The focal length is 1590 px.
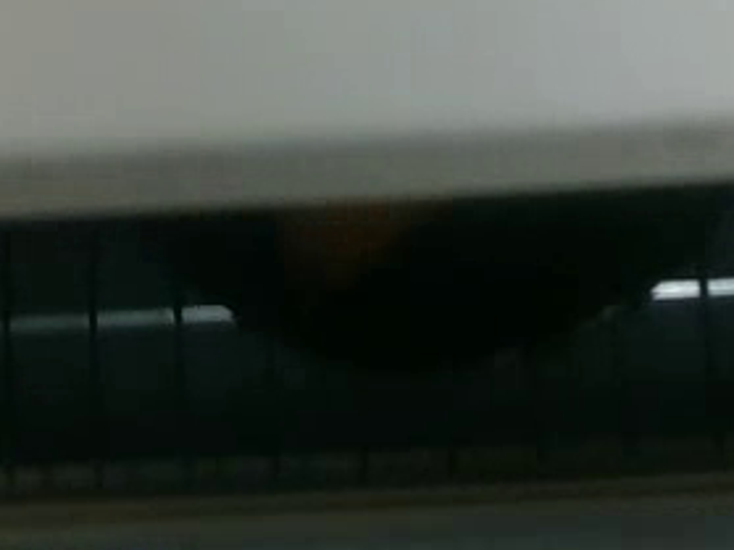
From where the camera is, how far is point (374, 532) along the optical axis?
0.391m

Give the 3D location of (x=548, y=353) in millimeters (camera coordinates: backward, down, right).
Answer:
(-422, 21, 47)

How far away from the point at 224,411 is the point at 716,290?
0.439 ft

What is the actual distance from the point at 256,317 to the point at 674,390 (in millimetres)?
111

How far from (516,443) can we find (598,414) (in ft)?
0.074

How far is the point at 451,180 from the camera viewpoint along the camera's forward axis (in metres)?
0.158

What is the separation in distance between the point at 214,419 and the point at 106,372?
0.104ft

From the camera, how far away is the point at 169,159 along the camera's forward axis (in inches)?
6.04

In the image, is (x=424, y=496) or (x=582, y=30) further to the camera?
(x=424, y=496)

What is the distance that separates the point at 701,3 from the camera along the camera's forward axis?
0.521 ft

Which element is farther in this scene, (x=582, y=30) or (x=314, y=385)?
(x=314, y=385)

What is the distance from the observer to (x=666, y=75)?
157 millimetres

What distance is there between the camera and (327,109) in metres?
0.155

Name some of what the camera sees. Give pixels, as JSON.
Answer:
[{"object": "wire rack", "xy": [193, 390]}]

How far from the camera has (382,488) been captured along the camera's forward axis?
1.343 feet

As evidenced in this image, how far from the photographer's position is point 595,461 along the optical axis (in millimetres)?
415

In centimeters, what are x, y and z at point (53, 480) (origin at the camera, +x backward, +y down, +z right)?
(-40.6, 5.3, -8.1)
